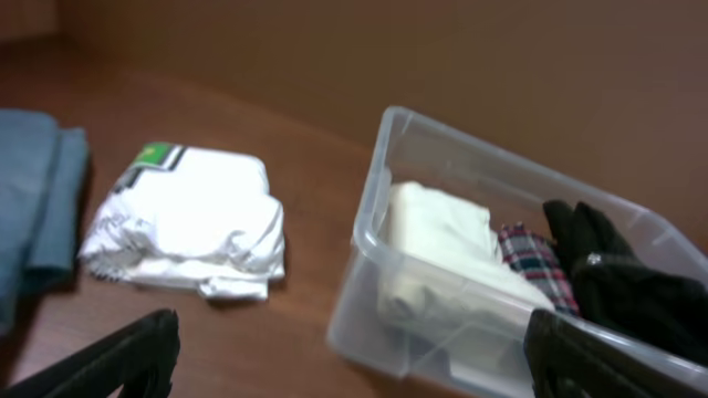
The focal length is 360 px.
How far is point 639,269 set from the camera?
324 millimetres

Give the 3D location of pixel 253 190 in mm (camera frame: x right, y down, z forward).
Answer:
(-109, -10, 387)

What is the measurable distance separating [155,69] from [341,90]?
12.49 inches

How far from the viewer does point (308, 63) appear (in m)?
0.562

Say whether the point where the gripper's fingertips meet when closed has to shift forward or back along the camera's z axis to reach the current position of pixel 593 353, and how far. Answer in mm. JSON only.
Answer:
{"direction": "back", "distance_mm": 25}

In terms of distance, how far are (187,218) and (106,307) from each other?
92 mm

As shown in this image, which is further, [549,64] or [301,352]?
[549,64]

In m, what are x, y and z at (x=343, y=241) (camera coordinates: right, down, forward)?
(-0.014, 0.049, 0.424)

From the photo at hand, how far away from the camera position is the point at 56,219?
0.926 feet

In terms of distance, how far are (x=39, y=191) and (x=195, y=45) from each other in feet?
1.213

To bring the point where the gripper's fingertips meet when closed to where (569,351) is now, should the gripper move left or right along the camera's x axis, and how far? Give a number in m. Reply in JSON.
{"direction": "right", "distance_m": 0.047}

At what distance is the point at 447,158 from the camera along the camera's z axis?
449 millimetres

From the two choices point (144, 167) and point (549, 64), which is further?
point (549, 64)

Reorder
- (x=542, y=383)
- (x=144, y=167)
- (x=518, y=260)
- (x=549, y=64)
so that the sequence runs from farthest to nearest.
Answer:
(x=549, y=64), (x=518, y=260), (x=144, y=167), (x=542, y=383)

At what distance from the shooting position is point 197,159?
1.321 ft

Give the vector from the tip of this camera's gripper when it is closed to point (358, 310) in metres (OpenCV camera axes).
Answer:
(0.004, 0.048, 0.170)

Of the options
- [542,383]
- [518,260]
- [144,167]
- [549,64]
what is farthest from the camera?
[549,64]

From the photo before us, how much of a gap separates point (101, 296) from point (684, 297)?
478 millimetres

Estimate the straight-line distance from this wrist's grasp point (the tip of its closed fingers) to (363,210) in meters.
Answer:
0.161

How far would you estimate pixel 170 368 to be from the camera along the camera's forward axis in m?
0.093

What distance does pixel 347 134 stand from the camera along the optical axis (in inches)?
24.42

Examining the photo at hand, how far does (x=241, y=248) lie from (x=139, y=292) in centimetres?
8.6

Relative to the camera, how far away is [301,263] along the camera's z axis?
0.376m

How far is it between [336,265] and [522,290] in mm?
184

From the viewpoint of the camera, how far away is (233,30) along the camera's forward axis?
0.549 m

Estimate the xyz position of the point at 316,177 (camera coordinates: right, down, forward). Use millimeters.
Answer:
(-55, -33, 517)

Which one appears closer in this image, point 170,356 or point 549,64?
point 170,356
